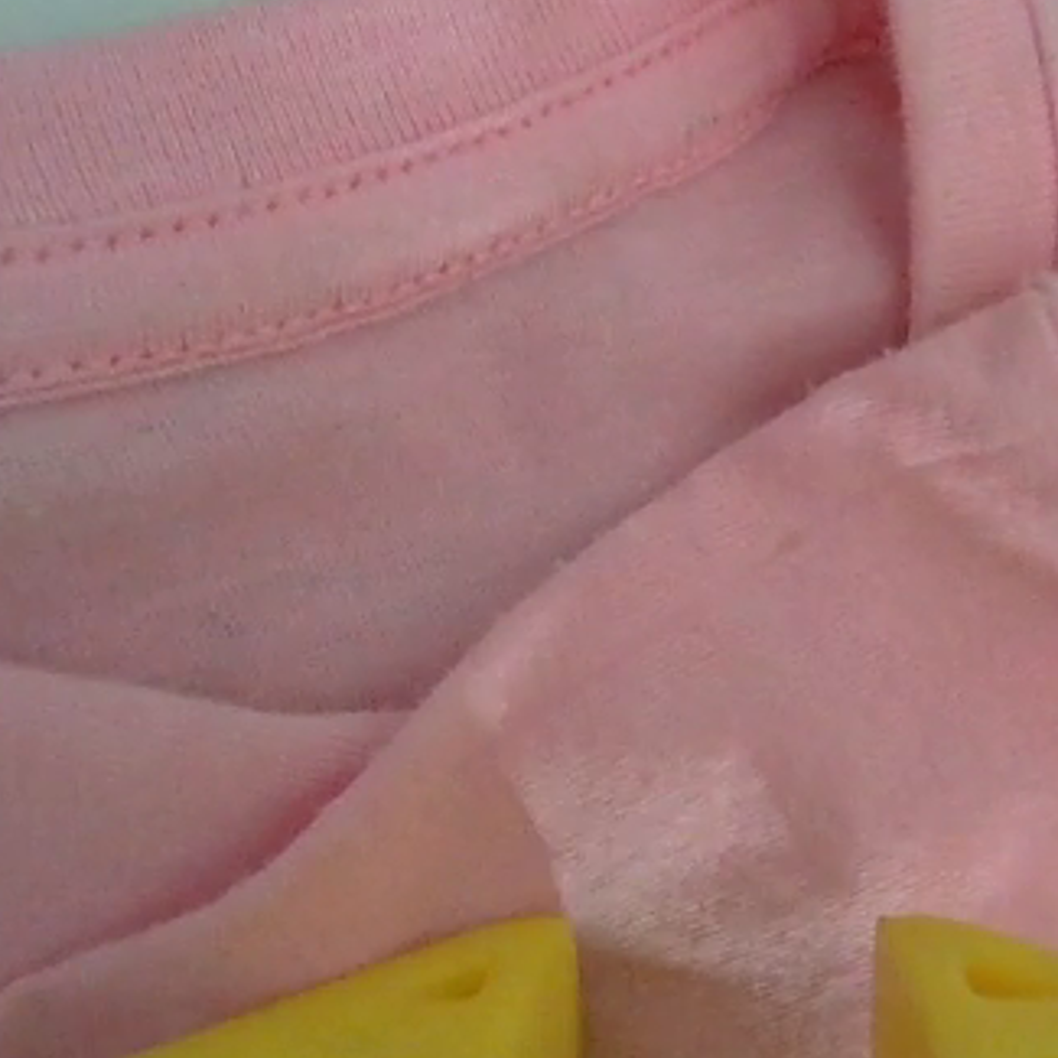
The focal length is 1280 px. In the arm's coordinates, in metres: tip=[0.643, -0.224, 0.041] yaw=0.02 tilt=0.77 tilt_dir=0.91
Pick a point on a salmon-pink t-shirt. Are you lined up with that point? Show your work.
Salmon-pink t-shirt: at (766, 626)
Going straight down, the gripper lands at: (713, 978)
Offset right in the picture ≈ 0.005 m
Offset up in the picture ≈ 0.026 m
Picture right, in the arm's axes = (cos(yaw), sin(yaw)) = (cos(0.02), sin(0.02)) = (1.000, 0.020)
Picture up, in the arm's axes = (-sin(yaw), cos(yaw)) = (-0.020, 1.000)
Move = offset right × picture right + offset up × picture up = 0.005 × (1.000, 0.020) + 0.026 × (-0.020, 1.000) = (0.004, 0.026) m
Target = tip + move = (0.643, -0.224) + (0.004, 0.026) = (0.647, -0.198) m
Length of the move = √(0.004² + 0.026²) = 0.026 m
Lined up (within 0.02 m)? 0.026 ≥ 0.02, so no
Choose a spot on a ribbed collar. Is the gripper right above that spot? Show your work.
Ribbed collar: at (343, 170)
Going straight down, the gripper lands at: (713, 978)
Offset right in the picture ≈ -0.028 m
Offset up in the picture ≈ 0.057 m
Picture right, in the arm's axes = (cos(yaw), sin(yaw)) = (cos(0.02), sin(0.02)) = (1.000, 0.020)
Picture up, in the arm's axes = (-sin(yaw), cos(yaw)) = (-0.020, 1.000)
Move = offset right × picture right + offset up × picture up = -0.028 × (1.000, 0.020) + 0.057 × (-0.020, 1.000) = (-0.029, 0.056) m
Target = tip + move = (0.643, -0.224) + (-0.029, 0.056) = (0.614, -0.168) m
Length of the move = √((-0.029)² + 0.056²) = 0.063 m
Lined up (within 0.02 m)? 0.063 ≥ 0.02, so no
